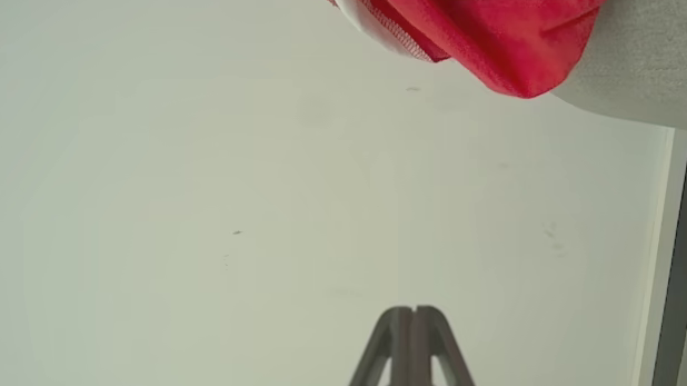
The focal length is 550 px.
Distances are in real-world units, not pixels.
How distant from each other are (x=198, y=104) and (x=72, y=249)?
0.225 m

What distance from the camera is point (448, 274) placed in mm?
664

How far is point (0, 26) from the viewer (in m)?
0.617

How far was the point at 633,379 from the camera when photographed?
2.253ft

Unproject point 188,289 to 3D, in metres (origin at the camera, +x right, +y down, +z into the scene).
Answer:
(-0.185, 0.117, 0.680)

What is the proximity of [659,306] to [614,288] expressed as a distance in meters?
0.069

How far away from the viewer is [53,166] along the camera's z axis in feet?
2.124

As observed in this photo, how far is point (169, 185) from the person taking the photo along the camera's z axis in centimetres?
65.1

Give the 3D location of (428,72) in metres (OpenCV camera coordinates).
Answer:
(0.093, -0.127, 0.612)

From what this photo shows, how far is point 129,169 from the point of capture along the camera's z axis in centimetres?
64.8

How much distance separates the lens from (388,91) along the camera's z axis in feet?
2.035

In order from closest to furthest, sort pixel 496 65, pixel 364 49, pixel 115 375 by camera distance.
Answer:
pixel 496 65 → pixel 364 49 → pixel 115 375

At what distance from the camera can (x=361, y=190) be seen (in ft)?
2.119

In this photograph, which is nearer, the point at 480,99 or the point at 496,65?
the point at 496,65

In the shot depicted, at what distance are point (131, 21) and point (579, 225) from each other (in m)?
0.534

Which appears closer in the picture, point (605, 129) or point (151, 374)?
point (605, 129)

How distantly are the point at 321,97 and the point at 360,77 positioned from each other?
0.047 meters

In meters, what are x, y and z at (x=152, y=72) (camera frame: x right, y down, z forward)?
(-0.191, -0.118, 0.625)

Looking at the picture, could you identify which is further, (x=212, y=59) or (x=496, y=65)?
(x=212, y=59)

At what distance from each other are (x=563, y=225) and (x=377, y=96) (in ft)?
0.882

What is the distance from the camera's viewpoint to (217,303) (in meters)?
0.684

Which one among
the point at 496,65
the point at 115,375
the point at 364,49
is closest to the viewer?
the point at 496,65

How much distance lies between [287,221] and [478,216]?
0.226m
